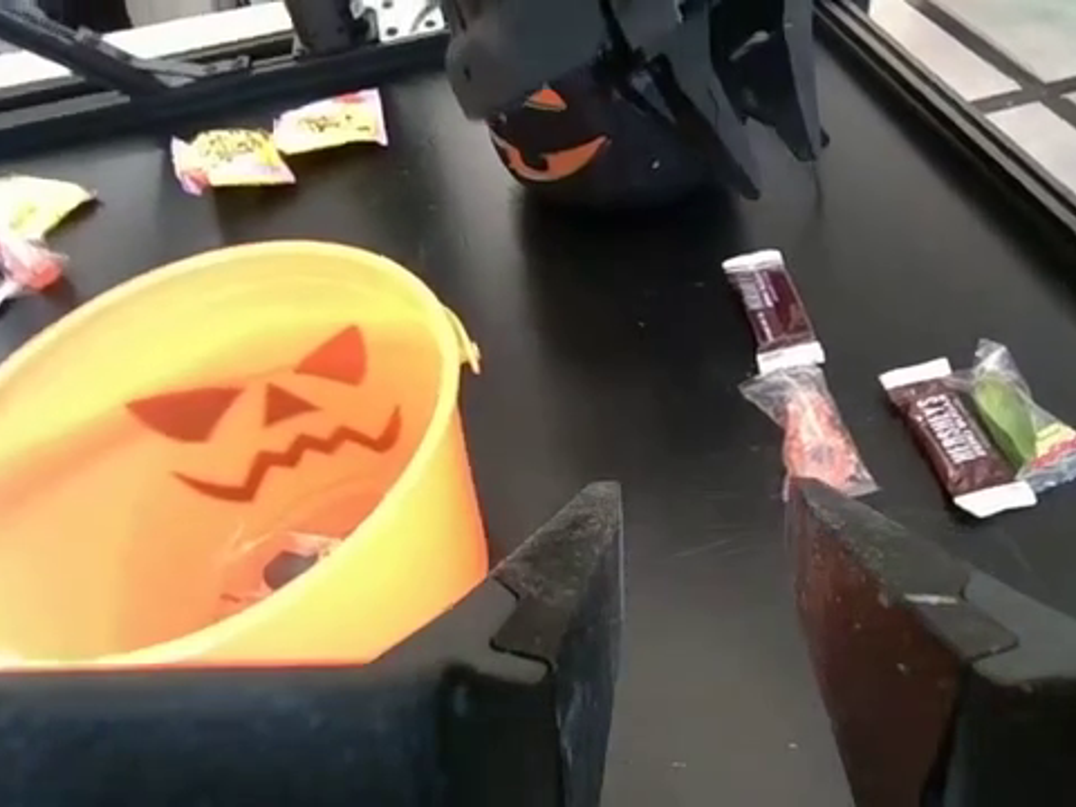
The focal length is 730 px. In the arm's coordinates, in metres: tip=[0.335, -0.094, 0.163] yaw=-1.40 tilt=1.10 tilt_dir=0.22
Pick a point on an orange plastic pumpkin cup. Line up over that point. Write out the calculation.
Orange plastic pumpkin cup: pixel (196, 503)
Going straight down, the gripper lands at: (703, 805)
Error right in the image ≈ -0.187 m
Error up in the image ≈ 0.098 m
Image right, in the arm's axes = (cos(yaw), sin(yaw)) = (cos(-1.40), sin(-1.40)) = (0.170, -0.985)
Image up, in the arm's axes = (-sin(yaw), cos(yaw)) = (0.985, 0.170)
Move = error right × image right + error up × image up = -0.187 × (0.170, -0.985) + 0.098 × (0.985, 0.170) = (0.065, 0.201) m
New position = tip + move = (0.335, -0.094) + (0.065, 0.201) = (0.400, 0.107) m
Distance to move = √(0.065² + 0.201²) = 0.211 m
Lined up already (within 0.02 m)? 0.211 ≥ 0.02, so no
